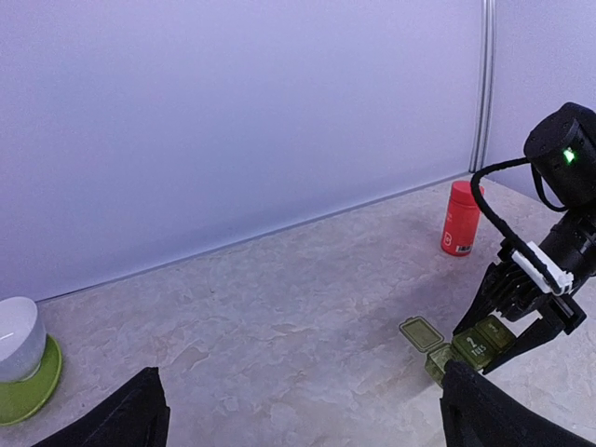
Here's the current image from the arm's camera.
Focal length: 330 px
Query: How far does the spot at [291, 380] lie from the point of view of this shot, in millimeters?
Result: About 303mm.
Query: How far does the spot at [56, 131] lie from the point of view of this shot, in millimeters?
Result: About 354mm.
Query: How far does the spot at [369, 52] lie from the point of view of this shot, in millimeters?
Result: About 542mm.
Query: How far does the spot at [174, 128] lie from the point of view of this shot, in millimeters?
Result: About 441mm.
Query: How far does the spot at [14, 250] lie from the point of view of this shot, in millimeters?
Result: About 375mm.
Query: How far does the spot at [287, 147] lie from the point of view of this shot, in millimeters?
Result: About 544mm.
